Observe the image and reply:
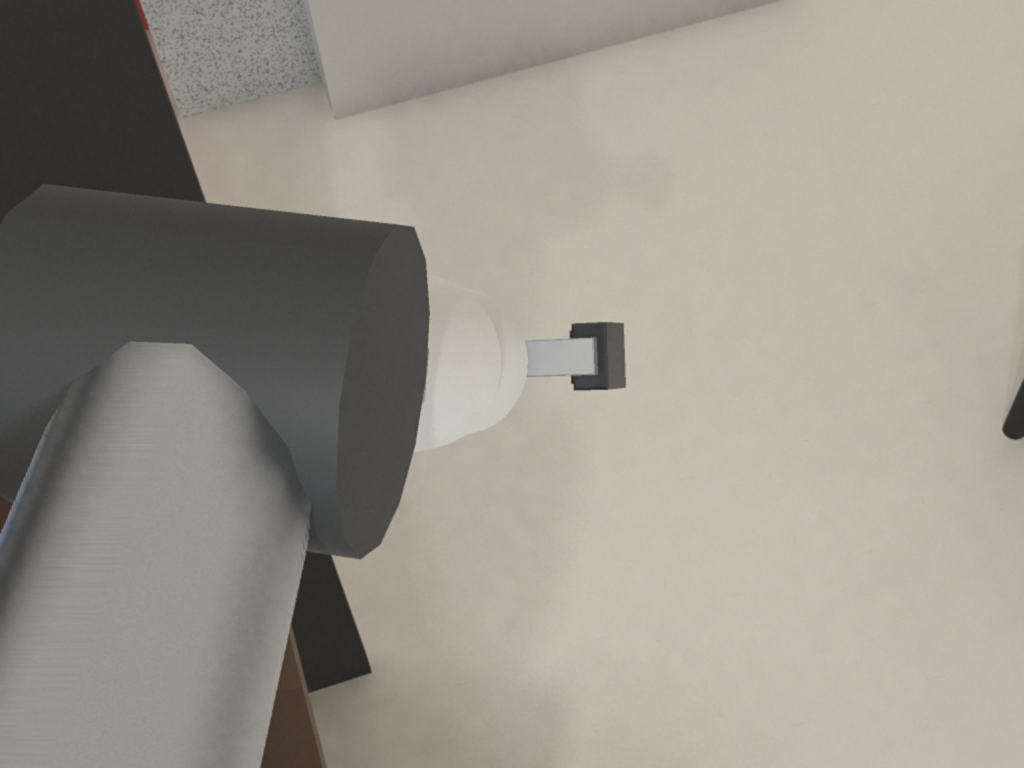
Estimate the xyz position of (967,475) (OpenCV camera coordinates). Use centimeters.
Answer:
(55.2, 11.1, 168.6)

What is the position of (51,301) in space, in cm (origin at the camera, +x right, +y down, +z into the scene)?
(-11.4, -2.0, 34.5)

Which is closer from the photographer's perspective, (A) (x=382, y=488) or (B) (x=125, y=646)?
(B) (x=125, y=646)

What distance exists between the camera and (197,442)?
31.8 centimetres

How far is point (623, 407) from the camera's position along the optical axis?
177.0cm

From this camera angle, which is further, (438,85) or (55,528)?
(438,85)

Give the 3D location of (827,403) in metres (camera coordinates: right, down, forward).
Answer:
(0.398, 0.025, 1.756)

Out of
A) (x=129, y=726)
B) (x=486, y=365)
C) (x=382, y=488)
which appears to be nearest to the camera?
(x=129, y=726)

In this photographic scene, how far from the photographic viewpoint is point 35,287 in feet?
1.135

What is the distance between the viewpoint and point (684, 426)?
1.749m

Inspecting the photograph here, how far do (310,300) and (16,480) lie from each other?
9.5 cm

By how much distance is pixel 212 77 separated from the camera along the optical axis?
206.2cm

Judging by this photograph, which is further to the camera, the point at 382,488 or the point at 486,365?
the point at 486,365

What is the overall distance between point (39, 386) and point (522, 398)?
4.750 feet

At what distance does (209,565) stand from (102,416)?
4.9 centimetres

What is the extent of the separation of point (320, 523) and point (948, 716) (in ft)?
4.344

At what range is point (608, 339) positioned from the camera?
0.549 meters

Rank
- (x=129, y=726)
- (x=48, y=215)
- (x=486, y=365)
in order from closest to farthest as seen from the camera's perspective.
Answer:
(x=129, y=726)
(x=48, y=215)
(x=486, y=365)

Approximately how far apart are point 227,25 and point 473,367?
1.645 metres

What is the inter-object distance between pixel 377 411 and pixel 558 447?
1379 millimetres

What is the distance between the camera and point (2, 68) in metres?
0.795

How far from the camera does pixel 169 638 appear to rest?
0.921 ft

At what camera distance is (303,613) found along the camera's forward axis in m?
1.423
